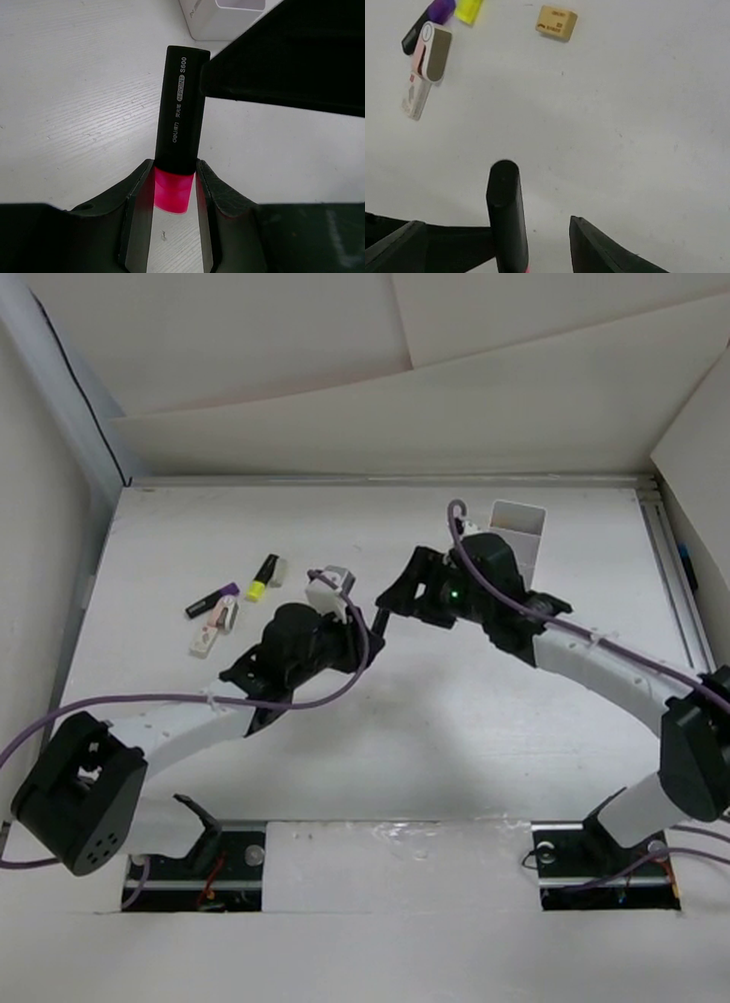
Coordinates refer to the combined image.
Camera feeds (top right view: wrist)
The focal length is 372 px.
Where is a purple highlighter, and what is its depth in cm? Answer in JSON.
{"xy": [440, 7], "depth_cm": 41.9}
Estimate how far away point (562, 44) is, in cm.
32.5
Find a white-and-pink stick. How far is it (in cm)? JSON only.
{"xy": [426, 69], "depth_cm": 42.5}
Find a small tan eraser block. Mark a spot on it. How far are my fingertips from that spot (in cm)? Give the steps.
Where the fingertips would meet: pixel (497, 226), depth: about 14.9 cm
Small tan eraser block: pixel (556, 23), depth: about 31.5 cm
Ahead = object depth - fingertip depth = 31.5 - 14.9 = 16.6 cm
Right of the fingertips: about 4.4 cm
Down from the fingertips: about -15.2 cm
Distance = sqrt(ahead^2 + right^2 + down^2) = sqrt(16.6^2 + 4.4^2 + (-15.2)^2) = 22.9 cm
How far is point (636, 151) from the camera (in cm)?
28.3
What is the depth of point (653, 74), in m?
0.271
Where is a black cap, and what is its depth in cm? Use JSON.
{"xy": [508, 203], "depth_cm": 14.5}
